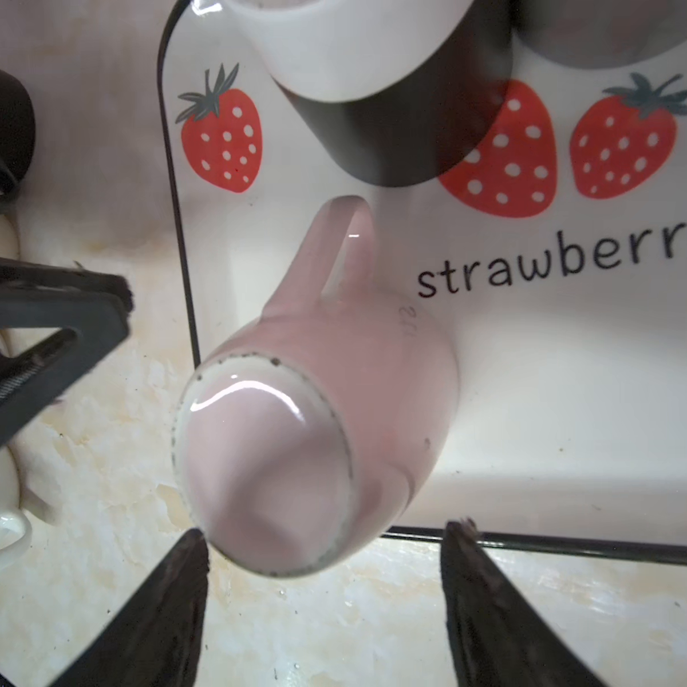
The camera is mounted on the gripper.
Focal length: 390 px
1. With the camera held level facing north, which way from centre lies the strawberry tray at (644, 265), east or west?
east
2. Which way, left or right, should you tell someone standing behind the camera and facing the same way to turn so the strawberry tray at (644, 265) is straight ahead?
right
